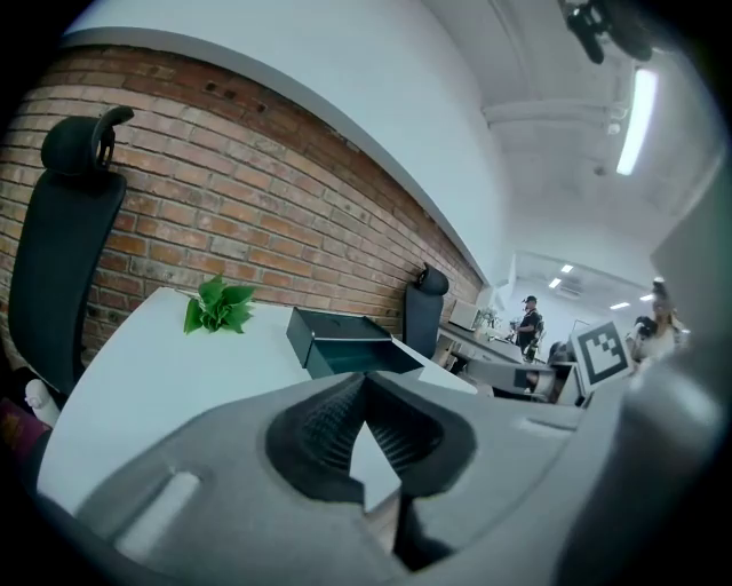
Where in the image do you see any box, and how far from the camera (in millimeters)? column 341, row 340, 351 millimetres
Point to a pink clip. not visible
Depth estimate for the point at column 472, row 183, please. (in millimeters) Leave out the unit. 1054
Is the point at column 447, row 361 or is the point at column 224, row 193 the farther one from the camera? point at column 447, row 361
